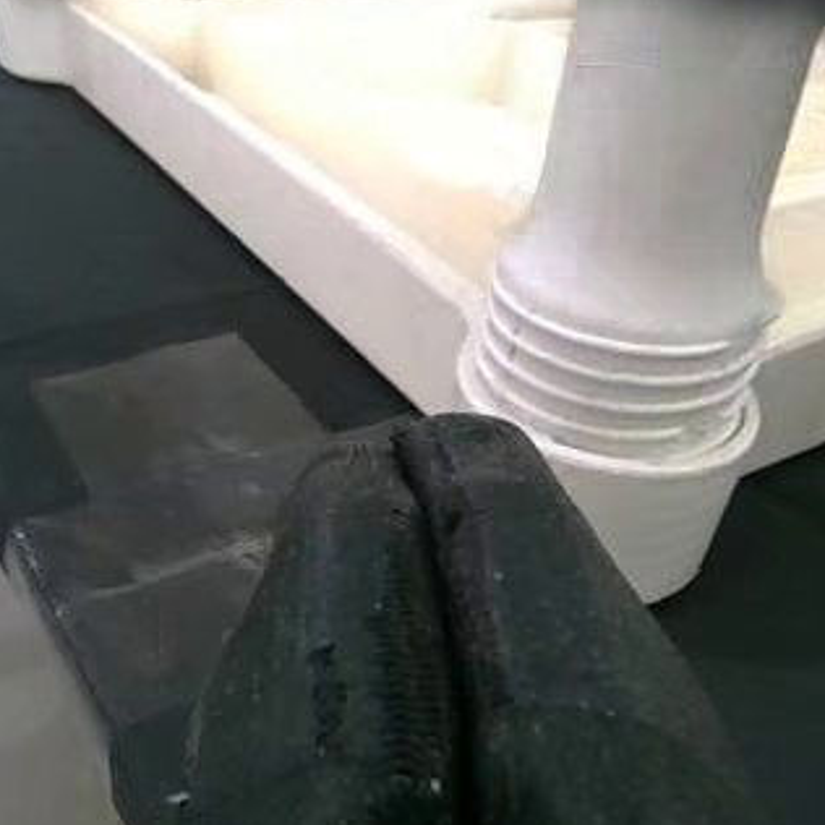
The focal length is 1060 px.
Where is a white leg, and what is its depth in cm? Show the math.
Pixel: (614, 345)
Edges: (505, 253), (770, 298)
Size in the image = sqrt((770 - 505)^2 + (298 - 253)^2) = 269 px
Real size: about 4.4 cm
Distance = focal length * real size / size in the image = 1060 * 4.4 / 269 = 17.3 cm
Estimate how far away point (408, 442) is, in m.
0.092
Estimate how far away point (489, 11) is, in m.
0.388
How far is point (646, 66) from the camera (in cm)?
15.0
